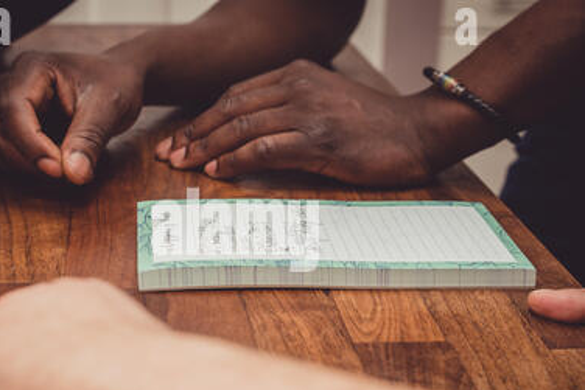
### Please give distance of the black beaded bracelet at <470, 100> from the notepad at <324, 246>. Reply in plain English.
About 16.6cm apart.

### Give me the depth of the black beaded bracelet. Reply in plain English.
Around 69.5cm.

### camera to the point at <279, 278> distance pls
Reply in plain English.
56.9cm from the camera.

